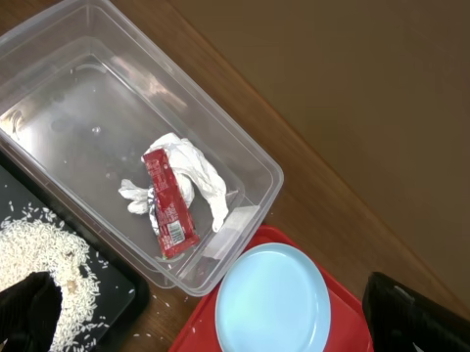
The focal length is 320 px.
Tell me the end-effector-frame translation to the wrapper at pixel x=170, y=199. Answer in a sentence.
Shift 5.1 cm to the left, 12.9 cm down and 27.3 cm forward.
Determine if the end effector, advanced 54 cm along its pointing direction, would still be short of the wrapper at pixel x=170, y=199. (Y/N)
N.
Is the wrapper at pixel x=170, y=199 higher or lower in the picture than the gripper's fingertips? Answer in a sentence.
The wrapper at pixel x=170, y=199 is higher in the picture.
